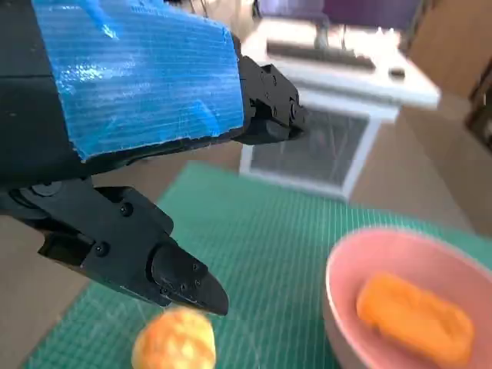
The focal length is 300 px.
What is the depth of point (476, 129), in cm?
278.4
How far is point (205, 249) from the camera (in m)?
0.41
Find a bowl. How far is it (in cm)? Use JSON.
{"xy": [346, 307], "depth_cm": 32.5}
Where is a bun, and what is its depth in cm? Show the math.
Position in the image: (174, 340)
Endpoints: (136, 337), (214, 337)
Size in the image = 214 - 136 = 78 px
Actual size: about 7.1 cm
Distance = focal length * actual size / size in the image = 300 * 7.1 / 78 = 27.3 cm
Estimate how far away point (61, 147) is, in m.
0.05
